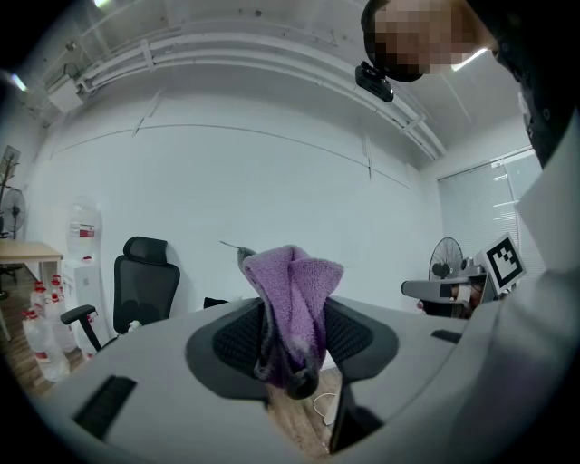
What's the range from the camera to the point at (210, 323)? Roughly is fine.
about 0.06 meters
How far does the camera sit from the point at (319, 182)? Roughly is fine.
about 1.14 meters
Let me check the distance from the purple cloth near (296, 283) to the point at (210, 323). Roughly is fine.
about 0.06 meters
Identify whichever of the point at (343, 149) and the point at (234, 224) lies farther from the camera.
the point at (343, 149)
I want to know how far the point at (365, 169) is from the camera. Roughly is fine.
about 1.32 meters
